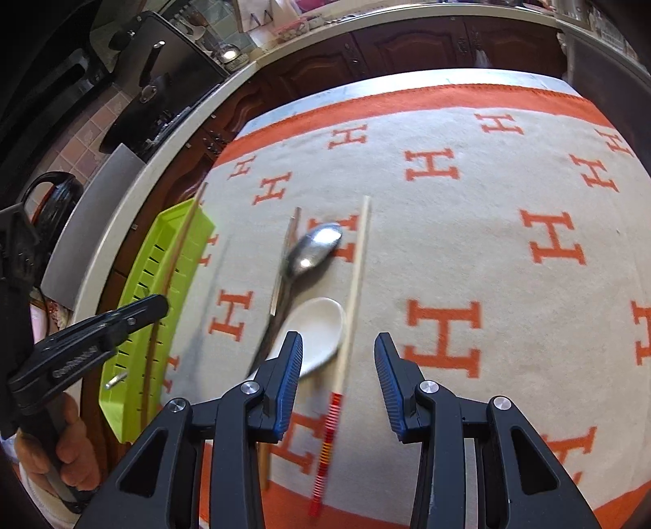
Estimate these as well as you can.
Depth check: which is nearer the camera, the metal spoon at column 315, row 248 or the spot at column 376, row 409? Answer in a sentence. Checking the metal spoon at column 315, row 248 against the spot at column 376, row 409, the one with less depth is the spot at column 376, row 409.
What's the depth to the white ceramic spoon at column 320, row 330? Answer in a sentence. The white ceramic spoon at column 320, row 330 has a depth from the camera of 16.5 cm.
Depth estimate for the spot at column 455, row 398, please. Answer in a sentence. As far as I can tell, the spot at column 455, row 398 is 7.2 cm from the camera.
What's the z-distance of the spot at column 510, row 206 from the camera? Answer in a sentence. Seen from the camera, the spot at column 510, row 206 lies at a depth of 14.7 cm.
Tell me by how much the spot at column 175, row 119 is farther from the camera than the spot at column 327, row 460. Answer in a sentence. Subtracting the depth of the spot at column 327, row 460 from that of the spot at column 175, row 119 gives 41.6 cm.
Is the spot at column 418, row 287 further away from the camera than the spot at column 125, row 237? No.
